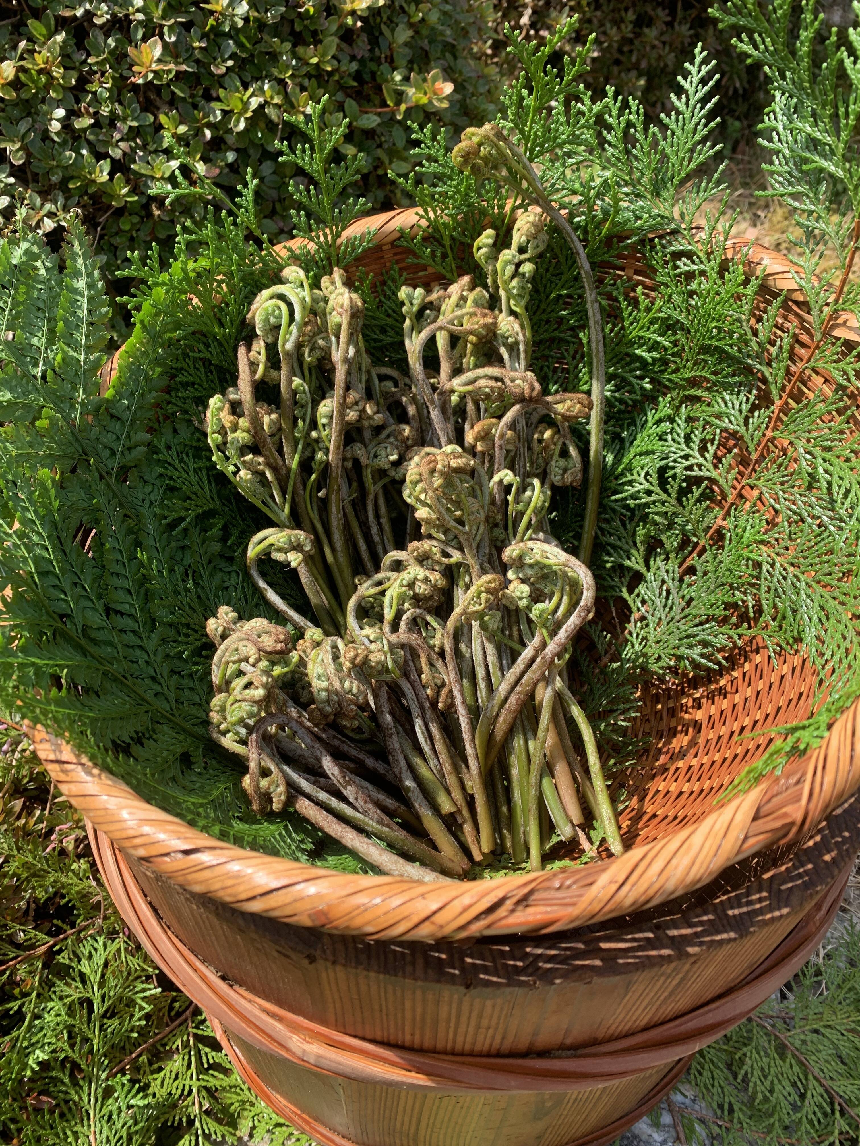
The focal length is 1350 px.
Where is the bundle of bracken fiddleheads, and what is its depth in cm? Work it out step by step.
Pixel: (413, 570)
Endpoints: (419, 873), (464, 140)
Apparent size = sqrt((464 - 419)^2 + (873 - 140)^2) = 734 px
Actual size ≈ 32.0 cm
Distance from the camera = focal length * actual size / apparent size = 1350 * 32.0 / 734 = 58.9 cm
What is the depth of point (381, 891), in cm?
44.8
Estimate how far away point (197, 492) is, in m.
0.62
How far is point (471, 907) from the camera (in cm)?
44.5
